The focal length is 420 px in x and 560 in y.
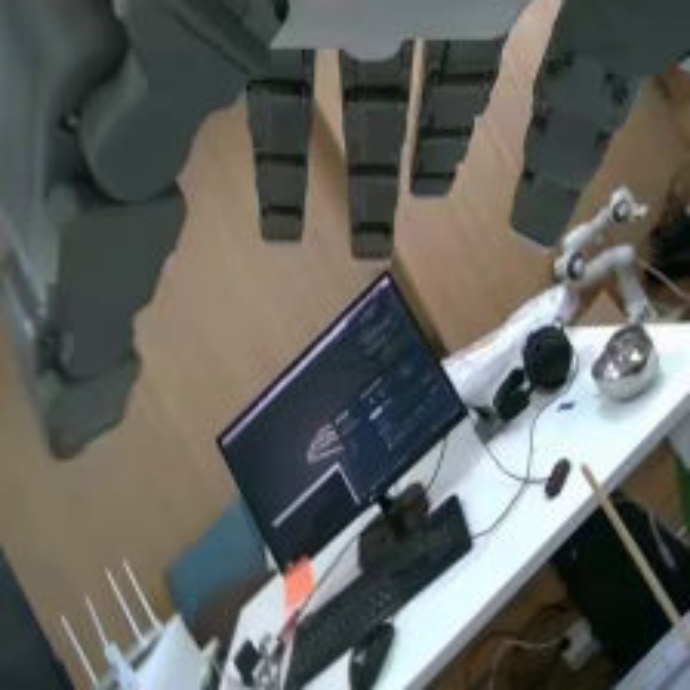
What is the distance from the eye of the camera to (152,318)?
2662 millimetres

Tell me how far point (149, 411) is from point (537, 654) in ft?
7.644

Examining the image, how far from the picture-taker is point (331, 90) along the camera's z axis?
2.474 m

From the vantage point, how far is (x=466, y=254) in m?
2.530

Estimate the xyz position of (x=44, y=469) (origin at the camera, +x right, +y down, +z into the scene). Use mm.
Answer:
(-1944, 608, 2667)

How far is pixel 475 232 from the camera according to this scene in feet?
8.308

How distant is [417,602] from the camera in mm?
760

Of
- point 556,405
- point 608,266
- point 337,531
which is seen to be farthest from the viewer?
point 608,266

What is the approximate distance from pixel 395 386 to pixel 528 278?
1.856 m

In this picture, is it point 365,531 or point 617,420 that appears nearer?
point 617,420

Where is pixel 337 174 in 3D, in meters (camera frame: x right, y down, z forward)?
(-0.079, -0.822, 2.720)

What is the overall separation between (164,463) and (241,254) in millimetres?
1119

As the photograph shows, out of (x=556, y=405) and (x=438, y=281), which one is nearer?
(x=556, y=405)

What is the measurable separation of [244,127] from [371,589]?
7.882 feet

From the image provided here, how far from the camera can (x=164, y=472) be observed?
2678mm

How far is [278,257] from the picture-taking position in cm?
270.9

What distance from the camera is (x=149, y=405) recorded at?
2.667 meters
